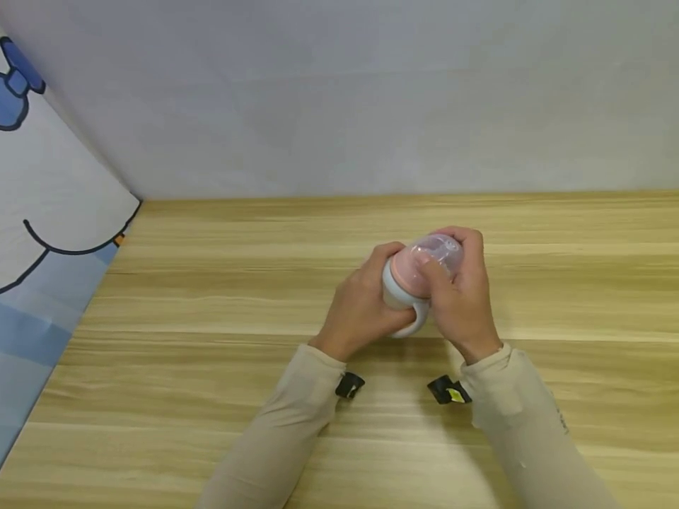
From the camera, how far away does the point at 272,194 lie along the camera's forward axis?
0.680 metres

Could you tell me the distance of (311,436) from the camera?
36.5cm

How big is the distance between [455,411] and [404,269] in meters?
0.213

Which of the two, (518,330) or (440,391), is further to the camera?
(518,330)

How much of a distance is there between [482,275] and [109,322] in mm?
545

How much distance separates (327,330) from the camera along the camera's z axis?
0.402m

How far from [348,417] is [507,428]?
18.9 centimetres

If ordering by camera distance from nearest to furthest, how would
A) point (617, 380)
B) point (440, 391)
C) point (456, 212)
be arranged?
point (440, 391)
point (617, 380)
point (456, 212)

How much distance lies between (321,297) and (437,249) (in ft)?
0.785

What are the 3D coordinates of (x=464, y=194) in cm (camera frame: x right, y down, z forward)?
(21.2, -11.3, 61.1)

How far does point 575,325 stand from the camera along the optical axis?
48.1cm

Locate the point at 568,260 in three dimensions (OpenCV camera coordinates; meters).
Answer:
(0.346, 0.011, 0.543)

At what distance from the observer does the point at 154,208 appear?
0.697m

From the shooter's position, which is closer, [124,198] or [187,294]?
[187,294]

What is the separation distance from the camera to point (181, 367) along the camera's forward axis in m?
0.506

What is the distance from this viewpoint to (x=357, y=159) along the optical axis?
0.625 metres

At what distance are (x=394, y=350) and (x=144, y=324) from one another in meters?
0.380

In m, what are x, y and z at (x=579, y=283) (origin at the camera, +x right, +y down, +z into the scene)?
(0.347, 0.047, 0.519)

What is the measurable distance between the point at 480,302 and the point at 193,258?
0.478 metres

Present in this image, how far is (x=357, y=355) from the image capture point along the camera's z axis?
19.27 inches

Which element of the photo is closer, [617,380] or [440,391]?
[440,391]

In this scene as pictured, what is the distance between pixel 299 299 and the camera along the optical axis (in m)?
0.559

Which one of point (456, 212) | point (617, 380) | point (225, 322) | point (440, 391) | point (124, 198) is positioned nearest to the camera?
point (440, 391)
